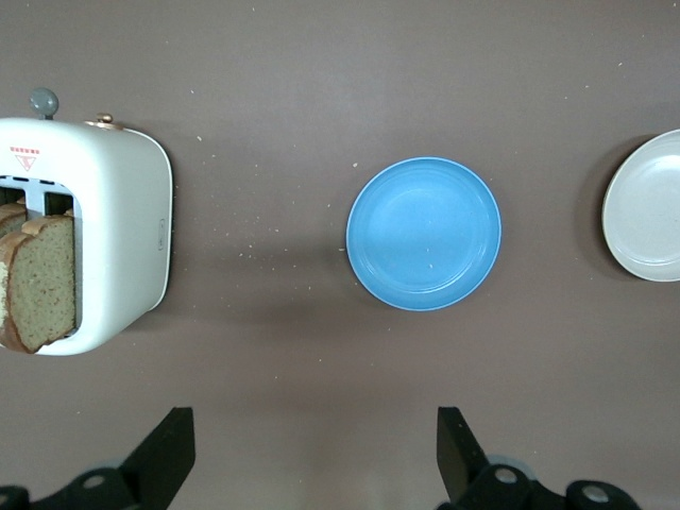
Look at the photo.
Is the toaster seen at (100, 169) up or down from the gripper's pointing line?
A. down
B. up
B
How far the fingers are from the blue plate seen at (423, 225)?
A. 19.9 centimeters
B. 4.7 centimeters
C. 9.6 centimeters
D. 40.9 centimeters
D
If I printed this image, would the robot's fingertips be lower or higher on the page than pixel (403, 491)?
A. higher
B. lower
A
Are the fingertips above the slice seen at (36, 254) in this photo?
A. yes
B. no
B
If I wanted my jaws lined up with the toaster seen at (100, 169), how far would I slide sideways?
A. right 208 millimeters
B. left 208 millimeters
B
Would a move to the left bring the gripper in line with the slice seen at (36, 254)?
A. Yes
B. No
A
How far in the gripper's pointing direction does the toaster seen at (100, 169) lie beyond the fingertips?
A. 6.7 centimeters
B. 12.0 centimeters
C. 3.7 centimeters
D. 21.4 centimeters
D
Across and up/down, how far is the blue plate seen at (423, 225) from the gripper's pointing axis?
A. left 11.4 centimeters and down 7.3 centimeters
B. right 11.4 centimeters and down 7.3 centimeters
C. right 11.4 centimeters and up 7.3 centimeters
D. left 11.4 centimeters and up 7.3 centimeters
C
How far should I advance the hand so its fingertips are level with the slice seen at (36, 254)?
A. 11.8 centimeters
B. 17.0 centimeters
B
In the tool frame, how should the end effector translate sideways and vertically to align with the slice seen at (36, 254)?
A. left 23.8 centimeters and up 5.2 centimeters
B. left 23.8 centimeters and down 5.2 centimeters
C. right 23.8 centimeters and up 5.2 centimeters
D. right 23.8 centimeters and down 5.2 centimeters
A
